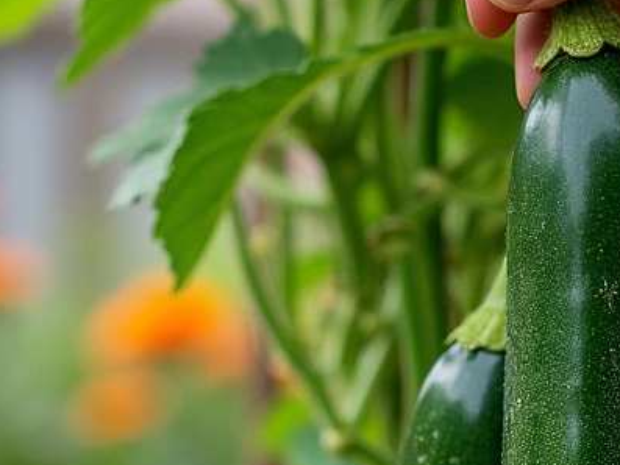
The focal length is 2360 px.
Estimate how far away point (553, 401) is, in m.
0.529
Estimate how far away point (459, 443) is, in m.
0.586
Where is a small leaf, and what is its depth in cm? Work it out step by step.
Position in the image: (249, 133)
Opposite edges: (155, 228), (469, 35)
Apparent span = √((469 - 155)² + (228 - 35)²) = 369 px
Physical span ≈ 9.7 cm
Depth = focal length · physical span / apparent span = 2360 · 9.7 / 369 = 62.0 cm
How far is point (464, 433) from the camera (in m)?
0.586
